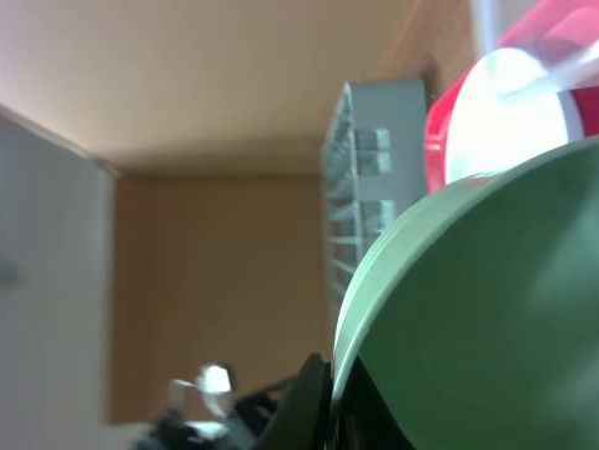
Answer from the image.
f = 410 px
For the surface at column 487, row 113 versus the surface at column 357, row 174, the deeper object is the surface at column 357, row 174.
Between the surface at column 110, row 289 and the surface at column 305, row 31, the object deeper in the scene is the surface at column 110, row 289.
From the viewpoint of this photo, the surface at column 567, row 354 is 0.125 m away.
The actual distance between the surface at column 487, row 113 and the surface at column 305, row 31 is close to 0.362 m.
